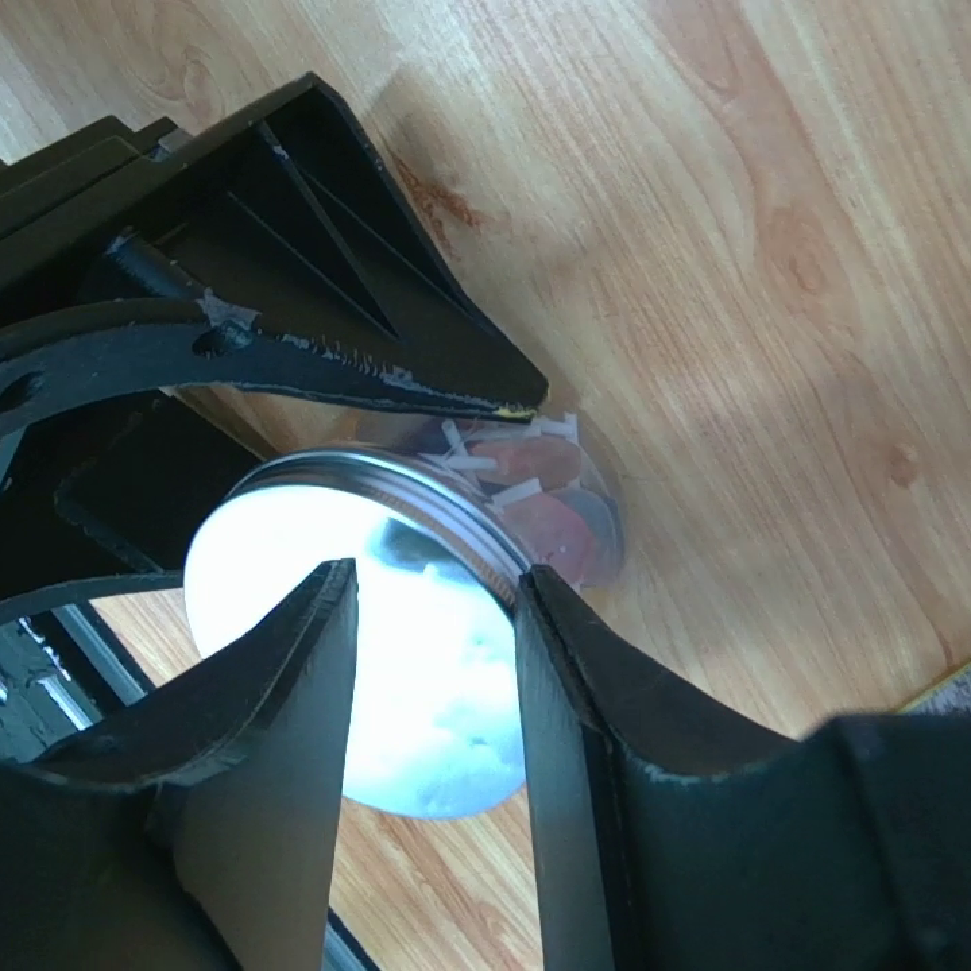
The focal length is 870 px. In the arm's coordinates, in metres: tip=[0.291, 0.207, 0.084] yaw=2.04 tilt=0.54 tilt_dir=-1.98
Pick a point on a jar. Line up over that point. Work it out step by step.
Jar: pixel (576, 517)
Going straight down, the gripper lands at: (442, 565)
Offset right in the image ~ 0.014 m
Offset up in the image ~ -0.009 m (measured in the arm's xy plane; from this camera angle, the point appears above the landing spot)
Image right, in the arm's axes = (cos(yaw), sin(yaw)) = (cos(2.04), sin(2.04)) = (-0.452, 0.892)
Image up, in the arm's axes = (-sin(yaw), cos(yaw)) = (-0.892, -0.452)
Move = offset right * image right + offset up * image up = 0.014 * (-0.452, 0.892) + (-0.009) * (-0.892, -0.452) = (0.002, 0.017) m
Target = tip + move = (0.291, 0.207) + (0.002, 0.017) = (0.293, 0.224) m
Length of the move = sqrt(0.002**2 + 0.017**2) = 0.017 m
Already lined up (within 0.02 m)? 0.017 < 0.02, so yes
